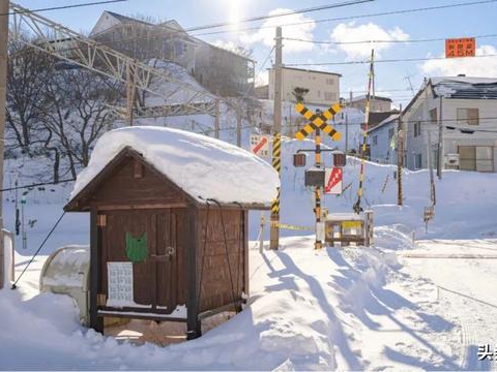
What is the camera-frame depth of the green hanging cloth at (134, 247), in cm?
690.2
